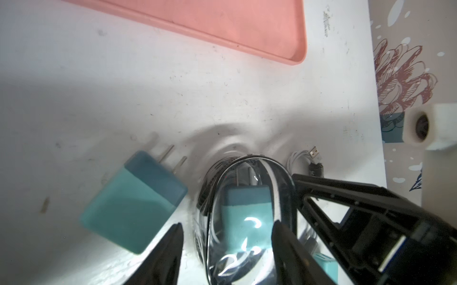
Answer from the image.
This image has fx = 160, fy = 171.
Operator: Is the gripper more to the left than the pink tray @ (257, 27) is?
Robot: yes
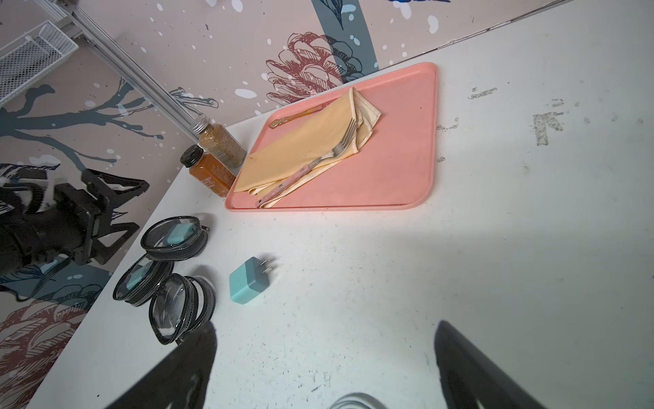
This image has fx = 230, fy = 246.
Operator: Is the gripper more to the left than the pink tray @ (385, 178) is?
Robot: yes
